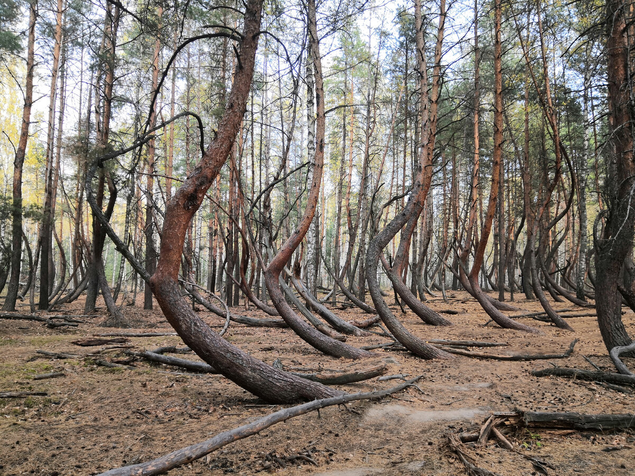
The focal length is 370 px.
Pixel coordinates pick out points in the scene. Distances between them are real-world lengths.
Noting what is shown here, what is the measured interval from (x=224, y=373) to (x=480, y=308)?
41.1ft

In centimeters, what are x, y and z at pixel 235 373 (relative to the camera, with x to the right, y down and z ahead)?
(-81, 133, 364)

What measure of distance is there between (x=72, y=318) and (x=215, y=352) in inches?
324

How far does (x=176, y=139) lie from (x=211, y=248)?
21.2 ft

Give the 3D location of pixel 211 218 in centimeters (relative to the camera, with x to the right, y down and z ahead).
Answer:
(-652, -122, 2277)

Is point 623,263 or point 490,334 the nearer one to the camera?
point 623,263

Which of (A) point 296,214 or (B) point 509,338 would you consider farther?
(A) point 296,214

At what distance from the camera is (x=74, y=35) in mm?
12586

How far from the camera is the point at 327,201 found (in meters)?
42.2

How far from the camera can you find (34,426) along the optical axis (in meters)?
3.34

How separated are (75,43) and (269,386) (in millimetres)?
12273

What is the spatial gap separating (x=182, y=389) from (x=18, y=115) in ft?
80.7

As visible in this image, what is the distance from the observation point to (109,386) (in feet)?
14.8

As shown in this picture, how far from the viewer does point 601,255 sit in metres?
5.27

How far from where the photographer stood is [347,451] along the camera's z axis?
2945mm

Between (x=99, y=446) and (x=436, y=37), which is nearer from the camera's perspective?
(x=99, y=446)

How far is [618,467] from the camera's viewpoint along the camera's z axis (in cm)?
259

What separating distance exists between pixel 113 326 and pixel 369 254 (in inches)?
263

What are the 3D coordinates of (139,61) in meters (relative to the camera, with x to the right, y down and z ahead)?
(-8.04, -8.00, 16.78)

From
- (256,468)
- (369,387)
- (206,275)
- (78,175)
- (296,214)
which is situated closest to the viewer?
(256,468)

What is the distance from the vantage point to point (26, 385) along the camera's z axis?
169 inches

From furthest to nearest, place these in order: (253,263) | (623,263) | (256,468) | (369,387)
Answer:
(253,263)
(623,263)
(369,387)
(256,468)

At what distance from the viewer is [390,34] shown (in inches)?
626
